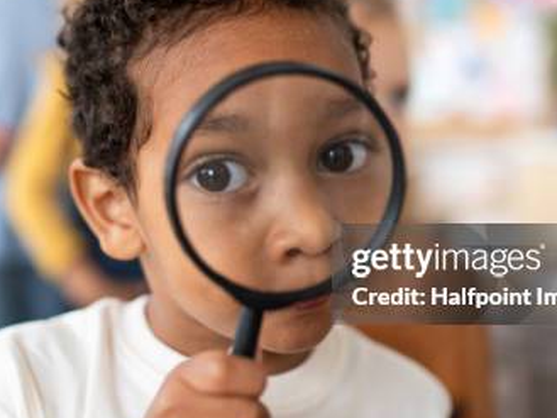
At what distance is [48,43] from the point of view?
1.94m

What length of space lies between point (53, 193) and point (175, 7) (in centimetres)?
106

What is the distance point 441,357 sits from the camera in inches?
39.2

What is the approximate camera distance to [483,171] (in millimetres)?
5106

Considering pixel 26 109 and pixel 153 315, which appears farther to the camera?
pixel 26 109

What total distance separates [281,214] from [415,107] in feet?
15.8

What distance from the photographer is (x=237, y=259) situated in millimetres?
528

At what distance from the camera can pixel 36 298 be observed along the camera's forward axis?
6.33 feet

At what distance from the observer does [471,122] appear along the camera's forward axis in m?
5.14

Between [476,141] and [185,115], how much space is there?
468 cm

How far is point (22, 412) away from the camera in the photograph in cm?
64

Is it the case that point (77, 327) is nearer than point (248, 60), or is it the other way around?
point (248, 60)

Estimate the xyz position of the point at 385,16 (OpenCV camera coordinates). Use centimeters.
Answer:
(13, -23, 116)

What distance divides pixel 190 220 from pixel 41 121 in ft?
3.76

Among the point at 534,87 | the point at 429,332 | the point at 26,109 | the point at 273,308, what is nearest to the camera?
the point at 273,308

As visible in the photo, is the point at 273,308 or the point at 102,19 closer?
the point at 273,308

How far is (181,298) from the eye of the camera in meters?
0.64

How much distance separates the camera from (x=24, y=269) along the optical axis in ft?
6.31

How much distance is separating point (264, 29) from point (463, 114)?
4770 mm

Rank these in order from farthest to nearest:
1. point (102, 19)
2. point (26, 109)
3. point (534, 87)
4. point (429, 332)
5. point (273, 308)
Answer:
1. point (534, 87)
2. point (26, 109)
3. point (429, 332)
4. point (102, 19)
5. point (273, 308)

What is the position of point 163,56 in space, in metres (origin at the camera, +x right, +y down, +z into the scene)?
(-0.07, -0.09, 0.61)

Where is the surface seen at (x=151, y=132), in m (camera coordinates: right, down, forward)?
(-0.08, -0.05, 0.61)

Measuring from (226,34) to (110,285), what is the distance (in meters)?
1.11
